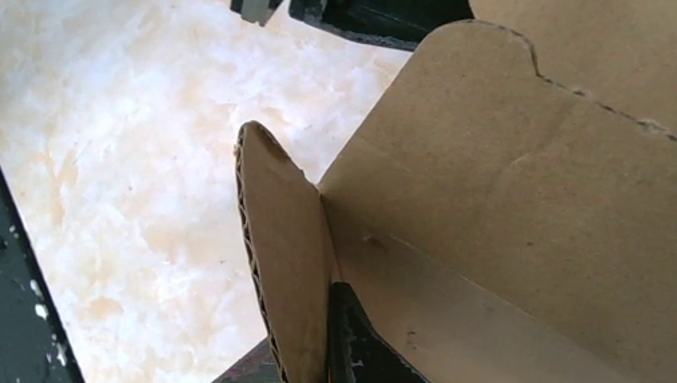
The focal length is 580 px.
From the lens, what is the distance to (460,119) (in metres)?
0.116

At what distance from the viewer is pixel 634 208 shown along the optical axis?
10.5 cm

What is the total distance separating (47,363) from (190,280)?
0.103m

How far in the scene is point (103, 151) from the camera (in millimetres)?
377

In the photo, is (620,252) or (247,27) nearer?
(620,252)

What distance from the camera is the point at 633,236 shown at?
0.107 m

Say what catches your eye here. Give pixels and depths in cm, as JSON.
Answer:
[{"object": "box", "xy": [630, 202], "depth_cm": 10.5}]

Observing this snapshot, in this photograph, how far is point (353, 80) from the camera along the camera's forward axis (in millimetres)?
338

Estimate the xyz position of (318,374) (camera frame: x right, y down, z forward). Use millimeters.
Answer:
(-3, 29, 91)

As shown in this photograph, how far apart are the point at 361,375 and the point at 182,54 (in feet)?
1.096

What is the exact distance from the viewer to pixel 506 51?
108 millimetres

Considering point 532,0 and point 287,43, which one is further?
point 287,43

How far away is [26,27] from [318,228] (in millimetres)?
399

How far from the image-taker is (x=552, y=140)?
110 mm

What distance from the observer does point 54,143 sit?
1.283 ft

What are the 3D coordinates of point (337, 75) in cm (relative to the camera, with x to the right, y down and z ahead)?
(-0.1, -6.8, 34.2)

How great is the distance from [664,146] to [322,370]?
71 millimetres

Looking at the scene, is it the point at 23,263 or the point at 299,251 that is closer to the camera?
the point at 299,251
